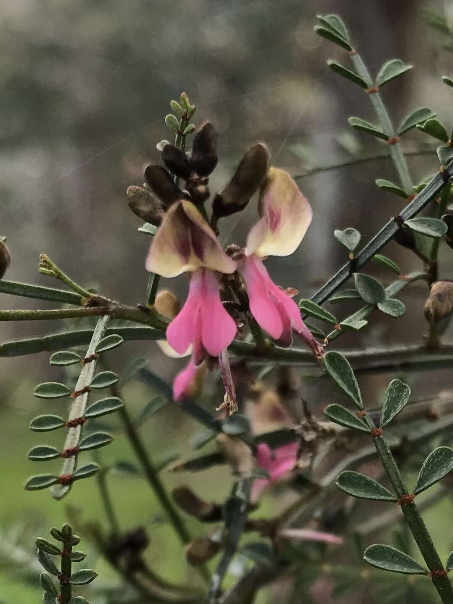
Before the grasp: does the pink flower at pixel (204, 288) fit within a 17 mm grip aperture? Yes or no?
Yes
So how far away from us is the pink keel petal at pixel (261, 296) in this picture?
Depth: 73 mm.
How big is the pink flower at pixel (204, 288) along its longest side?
About 16 mm, I think.
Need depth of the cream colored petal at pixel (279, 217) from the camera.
The camera is 77 mm from the cream colored petal at pixel (279, 217).
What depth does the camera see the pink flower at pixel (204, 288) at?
Roughly 74 mm.
